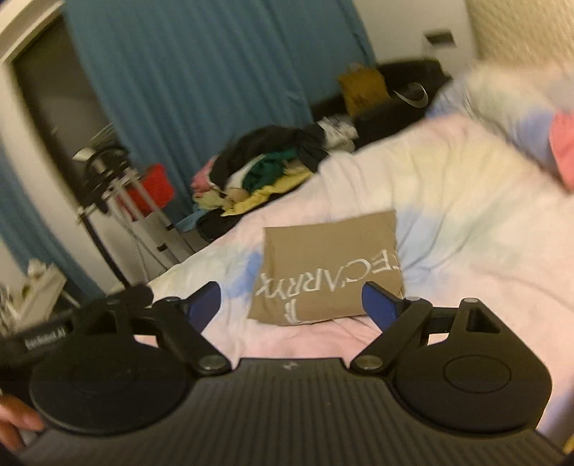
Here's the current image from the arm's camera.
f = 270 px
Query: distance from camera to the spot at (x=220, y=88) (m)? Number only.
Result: 1.388
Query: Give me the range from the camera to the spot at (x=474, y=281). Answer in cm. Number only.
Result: 29.7
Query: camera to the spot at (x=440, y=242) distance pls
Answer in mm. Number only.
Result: 380
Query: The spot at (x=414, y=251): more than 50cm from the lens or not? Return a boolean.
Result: False
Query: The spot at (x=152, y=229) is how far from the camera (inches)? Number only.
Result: 42.9
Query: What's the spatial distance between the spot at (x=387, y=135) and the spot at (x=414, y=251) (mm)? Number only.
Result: 818
